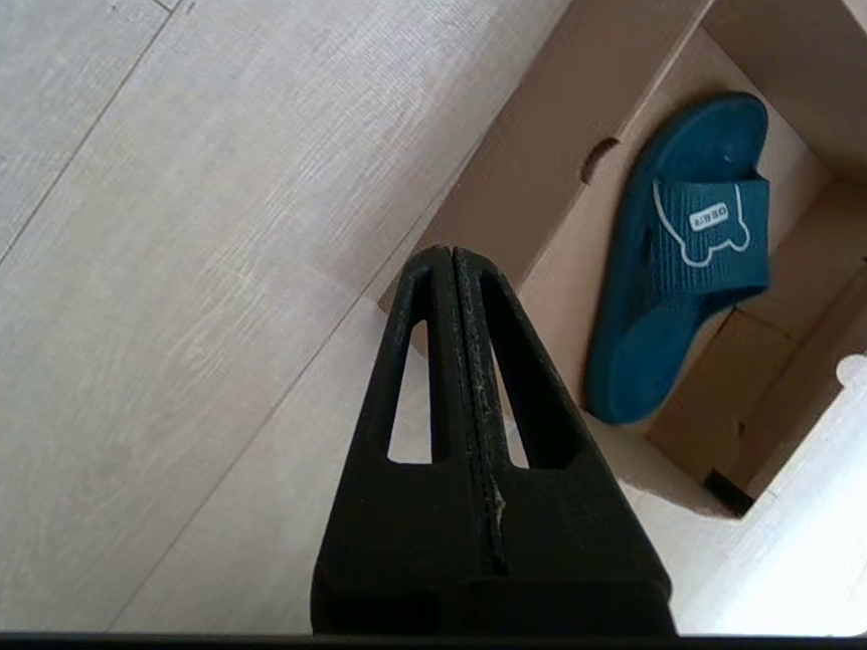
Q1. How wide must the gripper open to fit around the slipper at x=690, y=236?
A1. About 12.1cm, judging by the image.

